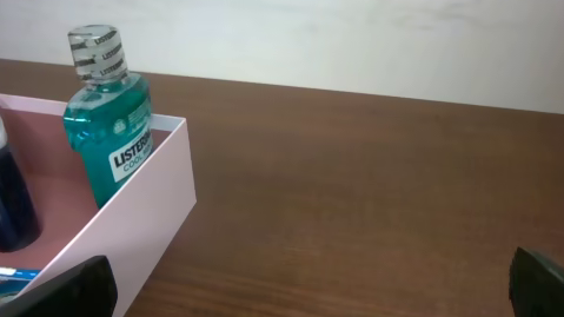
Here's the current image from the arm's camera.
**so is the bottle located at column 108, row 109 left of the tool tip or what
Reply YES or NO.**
YES

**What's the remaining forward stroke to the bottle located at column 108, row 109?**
6.7 in or so.

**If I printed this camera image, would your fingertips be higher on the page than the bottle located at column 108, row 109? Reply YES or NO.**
NO.

